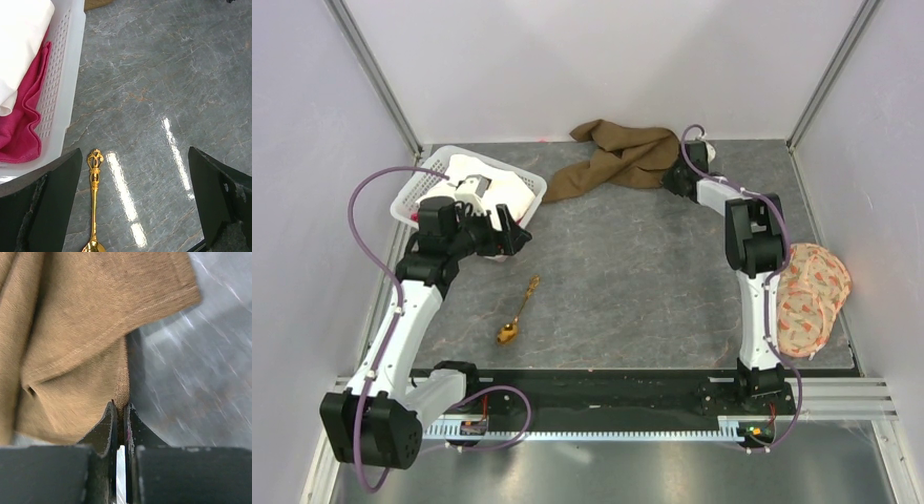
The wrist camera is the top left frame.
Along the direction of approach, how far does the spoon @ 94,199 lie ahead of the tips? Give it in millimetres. Roughly 36 mm.
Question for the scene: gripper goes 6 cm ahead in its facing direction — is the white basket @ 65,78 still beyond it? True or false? True.
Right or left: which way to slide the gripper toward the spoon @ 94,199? Left.
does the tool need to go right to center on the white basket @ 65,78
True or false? False.
